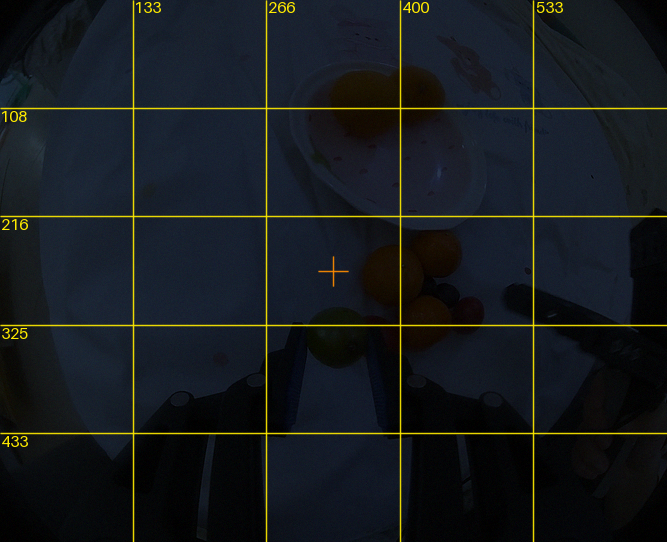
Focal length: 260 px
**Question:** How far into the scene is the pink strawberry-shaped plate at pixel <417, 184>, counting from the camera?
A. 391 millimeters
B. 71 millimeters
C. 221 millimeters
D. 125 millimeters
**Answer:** C.

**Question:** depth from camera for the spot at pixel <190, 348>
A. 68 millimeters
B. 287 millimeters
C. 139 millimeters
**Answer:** C.

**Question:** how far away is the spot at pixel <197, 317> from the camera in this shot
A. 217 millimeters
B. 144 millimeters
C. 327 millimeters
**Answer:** B.

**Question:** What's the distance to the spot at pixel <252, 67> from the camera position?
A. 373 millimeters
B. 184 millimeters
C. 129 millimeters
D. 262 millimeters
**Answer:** B.

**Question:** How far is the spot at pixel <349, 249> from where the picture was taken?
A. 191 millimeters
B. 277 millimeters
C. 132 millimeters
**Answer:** A.

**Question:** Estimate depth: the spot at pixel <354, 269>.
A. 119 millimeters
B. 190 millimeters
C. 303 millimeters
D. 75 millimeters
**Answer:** B.

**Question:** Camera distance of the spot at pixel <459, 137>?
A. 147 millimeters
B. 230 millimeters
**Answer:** B.

